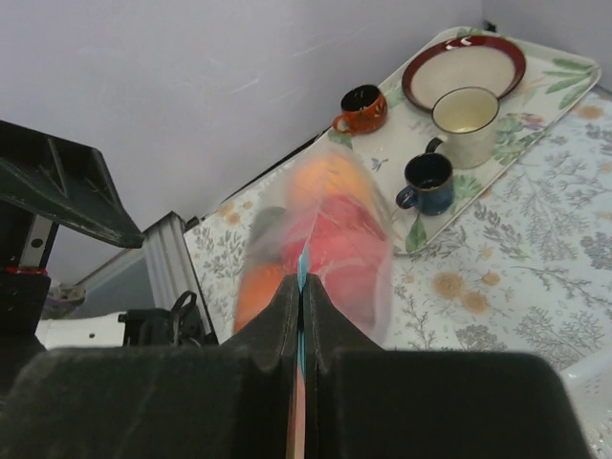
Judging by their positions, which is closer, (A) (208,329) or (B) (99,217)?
(B) (99,217)

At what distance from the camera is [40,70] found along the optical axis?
0.512 meters

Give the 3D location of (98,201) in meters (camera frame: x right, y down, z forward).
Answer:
(-0.100, -0.016, 0.180)

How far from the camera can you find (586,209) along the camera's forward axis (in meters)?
0.490

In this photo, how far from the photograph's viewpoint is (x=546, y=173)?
0.535 meters

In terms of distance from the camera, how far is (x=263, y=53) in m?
0.635

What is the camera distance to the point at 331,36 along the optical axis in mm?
663

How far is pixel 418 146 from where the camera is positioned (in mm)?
635

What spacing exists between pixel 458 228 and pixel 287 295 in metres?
0.485

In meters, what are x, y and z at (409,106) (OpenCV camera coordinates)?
(0.190, -0.233, 0.687)

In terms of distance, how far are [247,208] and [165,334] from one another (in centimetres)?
29.8

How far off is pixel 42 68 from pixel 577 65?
0.804m

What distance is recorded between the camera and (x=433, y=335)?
1.586 ft

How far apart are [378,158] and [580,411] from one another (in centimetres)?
44.6

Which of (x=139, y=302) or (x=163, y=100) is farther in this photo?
(x=139, y=302)

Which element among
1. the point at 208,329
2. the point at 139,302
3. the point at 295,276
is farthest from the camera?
the point at 139,302

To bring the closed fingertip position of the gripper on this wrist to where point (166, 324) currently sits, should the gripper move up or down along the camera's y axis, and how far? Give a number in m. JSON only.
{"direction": "down", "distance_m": 0.103}

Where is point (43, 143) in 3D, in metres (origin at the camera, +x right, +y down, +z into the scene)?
(-0.132, -0.045, 0.187)

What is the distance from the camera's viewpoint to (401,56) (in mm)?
751

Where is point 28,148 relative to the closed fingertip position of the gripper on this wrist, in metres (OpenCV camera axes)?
(-0.136, -0.061, 0.034)

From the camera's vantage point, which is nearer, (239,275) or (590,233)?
(590,233)

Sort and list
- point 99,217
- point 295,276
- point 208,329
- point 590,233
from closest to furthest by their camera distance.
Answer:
1. point 295,276
2. point 99,217
3. point 590,233
4. point 208,329

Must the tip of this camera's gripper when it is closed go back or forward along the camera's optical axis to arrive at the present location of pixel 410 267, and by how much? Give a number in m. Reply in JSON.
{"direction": "forward", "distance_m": 0.392}

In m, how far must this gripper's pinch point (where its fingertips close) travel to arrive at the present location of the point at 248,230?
0.551

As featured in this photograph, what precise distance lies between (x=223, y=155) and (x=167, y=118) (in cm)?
13.4

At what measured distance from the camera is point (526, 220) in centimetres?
51.3

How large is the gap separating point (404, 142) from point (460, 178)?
12.4cm
